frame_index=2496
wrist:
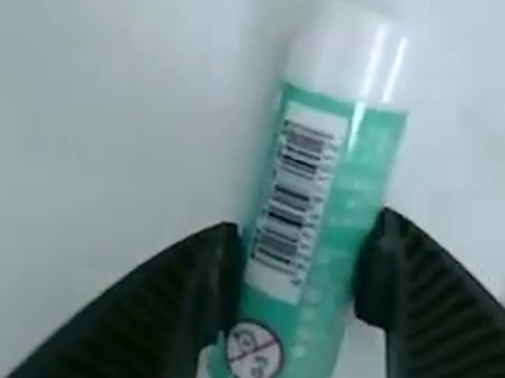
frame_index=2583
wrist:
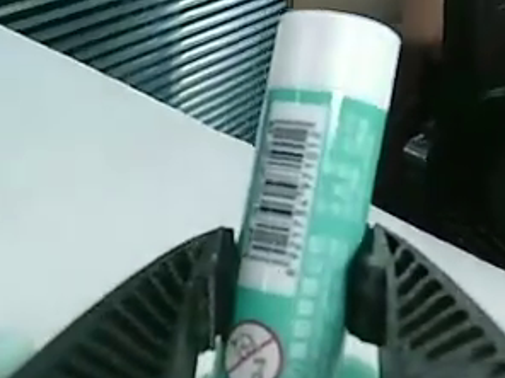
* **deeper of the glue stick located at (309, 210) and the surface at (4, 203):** the surface at (4, 203)
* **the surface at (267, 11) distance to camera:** 118 centimetres
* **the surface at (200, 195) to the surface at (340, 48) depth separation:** 34 centimetres
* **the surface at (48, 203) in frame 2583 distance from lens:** 45 centimetres
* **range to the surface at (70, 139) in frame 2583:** 50 centimetres
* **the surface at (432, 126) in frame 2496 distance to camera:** 13 centimetres
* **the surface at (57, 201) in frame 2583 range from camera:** 45 centimetres
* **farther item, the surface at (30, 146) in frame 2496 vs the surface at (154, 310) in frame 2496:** the surface at (30, 146) in frame 2496
